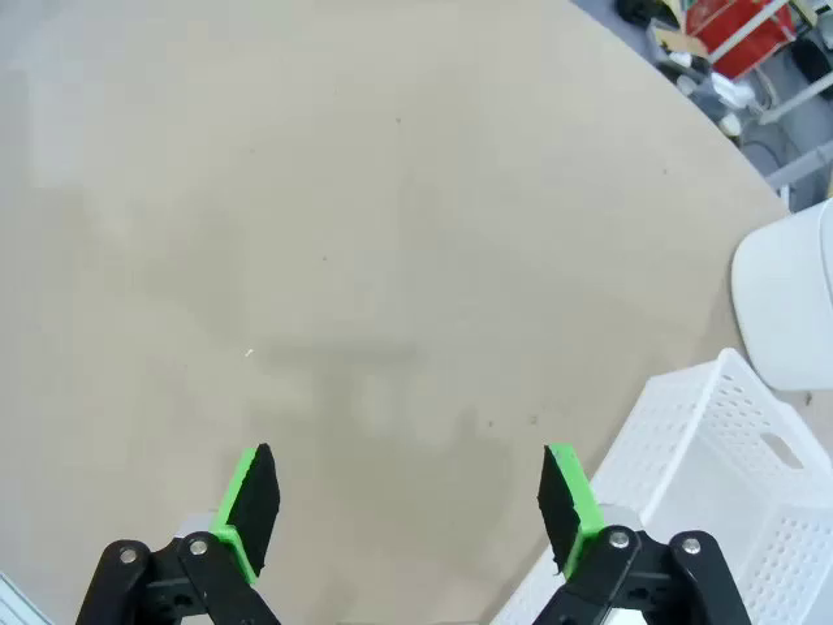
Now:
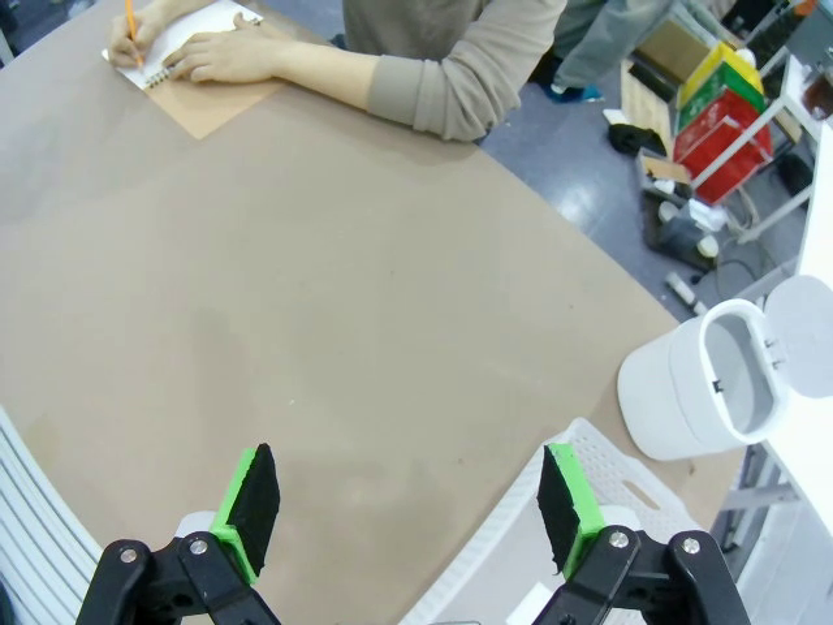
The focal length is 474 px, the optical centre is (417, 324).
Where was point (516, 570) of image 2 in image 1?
hidden
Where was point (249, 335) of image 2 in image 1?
[173, 247]
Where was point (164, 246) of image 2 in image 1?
[50, 137]
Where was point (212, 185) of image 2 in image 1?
[119, 39]
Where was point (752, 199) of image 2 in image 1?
[770, 80]
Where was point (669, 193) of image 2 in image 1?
[687, 67]
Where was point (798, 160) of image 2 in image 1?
[812, 46]
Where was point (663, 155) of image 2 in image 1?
[676, 27]
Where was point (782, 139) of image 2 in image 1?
[798, 21]
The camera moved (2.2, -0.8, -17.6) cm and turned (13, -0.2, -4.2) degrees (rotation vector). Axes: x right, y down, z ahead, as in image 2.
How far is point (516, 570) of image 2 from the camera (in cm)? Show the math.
Match in image 1: hidden, so can't triangulate
Depth by eye ≈ 39.1 cm
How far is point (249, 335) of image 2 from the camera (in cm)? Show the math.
Match in image 1: (173, 247)
Lens distortion: too large to triangulate
Depth by eye ≈ 41.9 cm
